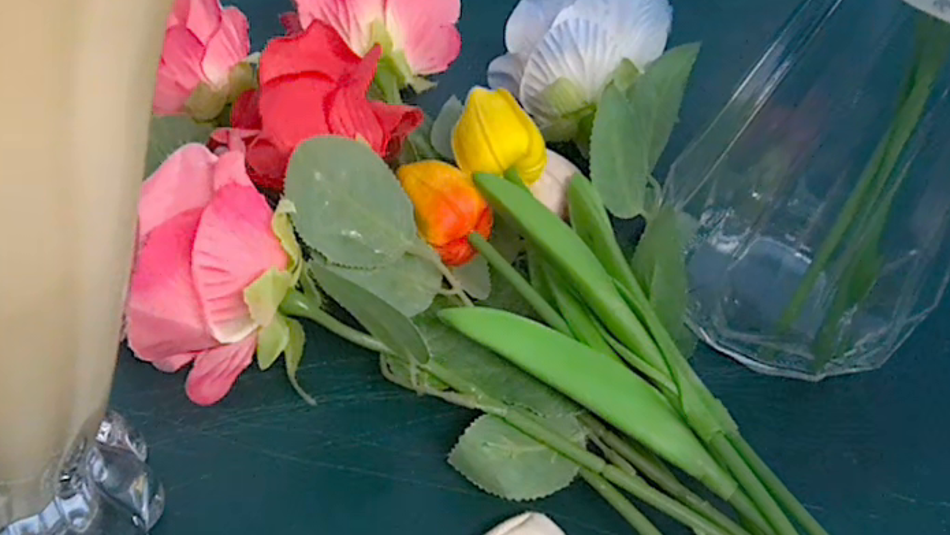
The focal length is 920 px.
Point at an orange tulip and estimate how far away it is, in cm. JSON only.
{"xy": [453, 212], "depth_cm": 33.5}
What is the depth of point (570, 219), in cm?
35.5
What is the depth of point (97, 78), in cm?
13.3
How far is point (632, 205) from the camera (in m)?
0.369
